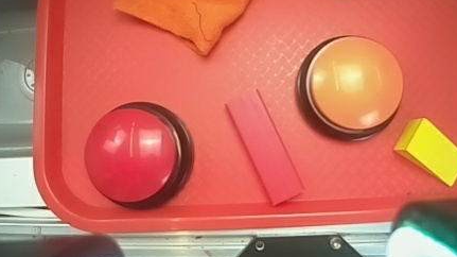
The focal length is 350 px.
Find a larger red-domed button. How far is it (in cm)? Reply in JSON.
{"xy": [135, 153], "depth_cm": 25.8}
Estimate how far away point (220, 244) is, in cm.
29.1
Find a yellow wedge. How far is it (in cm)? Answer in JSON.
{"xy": [433, 151], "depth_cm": 28.2}
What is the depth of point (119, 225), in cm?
27.7
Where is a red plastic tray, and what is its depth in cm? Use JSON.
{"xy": [60, 63], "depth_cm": 30.1}
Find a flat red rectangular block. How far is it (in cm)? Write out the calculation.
Location: (263, 149)
Edge pixels: (248, 154), (280, 139)
Span in the image = sqrt((280 - 248)^2 + (154 - 139)^2) = 35 px
Physical span ≈ 2.9 cm
Depth = focal length * physical span / span in the image = 350 * 2.9 / 35 = 29.0 cm
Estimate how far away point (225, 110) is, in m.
0.299
